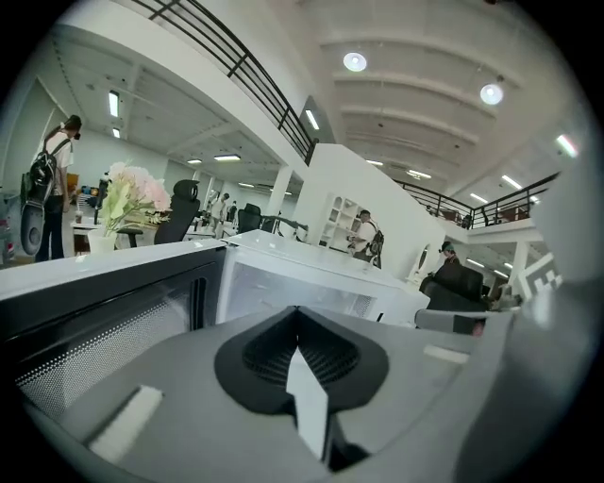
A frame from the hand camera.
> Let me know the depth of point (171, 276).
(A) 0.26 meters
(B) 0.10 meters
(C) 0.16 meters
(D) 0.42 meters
(B)
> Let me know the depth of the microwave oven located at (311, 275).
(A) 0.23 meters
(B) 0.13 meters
(A)
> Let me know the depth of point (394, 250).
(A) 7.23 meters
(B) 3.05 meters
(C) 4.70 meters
(B)
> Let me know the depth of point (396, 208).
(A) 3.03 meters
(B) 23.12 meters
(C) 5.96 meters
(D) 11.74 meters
(A)
